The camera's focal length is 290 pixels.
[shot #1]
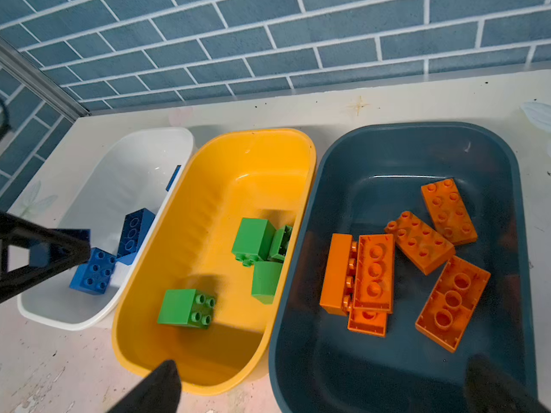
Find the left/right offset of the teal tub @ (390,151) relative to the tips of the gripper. 7.7 centimeters to the right
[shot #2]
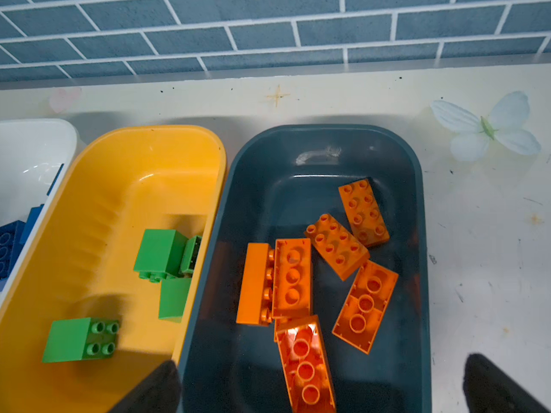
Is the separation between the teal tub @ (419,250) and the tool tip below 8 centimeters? No
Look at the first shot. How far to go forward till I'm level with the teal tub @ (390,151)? ~22.9 centimeters
